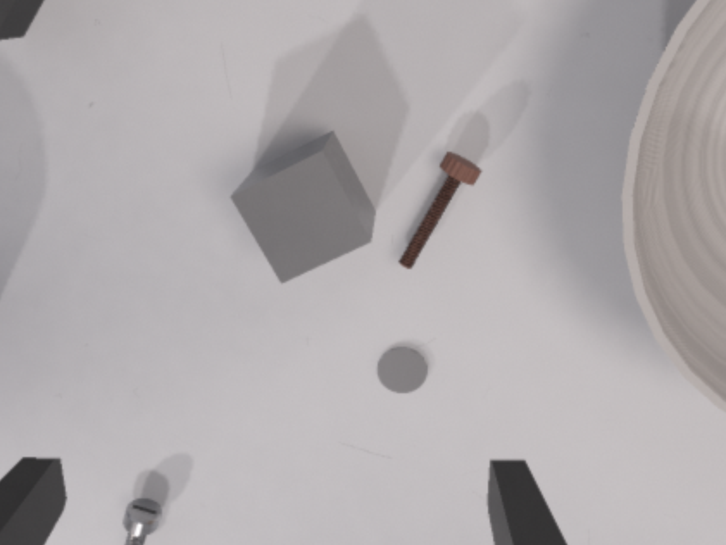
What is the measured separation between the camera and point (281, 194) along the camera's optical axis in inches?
9.21

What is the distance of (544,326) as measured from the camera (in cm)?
28.4

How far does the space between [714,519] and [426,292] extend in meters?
0.17

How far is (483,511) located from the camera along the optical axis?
0.32m

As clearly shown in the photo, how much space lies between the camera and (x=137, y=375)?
0.996 feet

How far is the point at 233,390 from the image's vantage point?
30.4 centimetres

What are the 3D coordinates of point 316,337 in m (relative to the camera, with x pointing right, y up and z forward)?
(-0.019, -0.026, 0.292)

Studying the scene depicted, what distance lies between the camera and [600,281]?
0.28 metres

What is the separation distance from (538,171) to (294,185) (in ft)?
0.30

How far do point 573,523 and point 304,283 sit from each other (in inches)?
6.29

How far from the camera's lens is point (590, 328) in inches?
11.14

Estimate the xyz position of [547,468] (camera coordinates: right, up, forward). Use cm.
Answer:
(7.9, -8.3, 30.9)

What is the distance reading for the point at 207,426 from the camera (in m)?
0.31
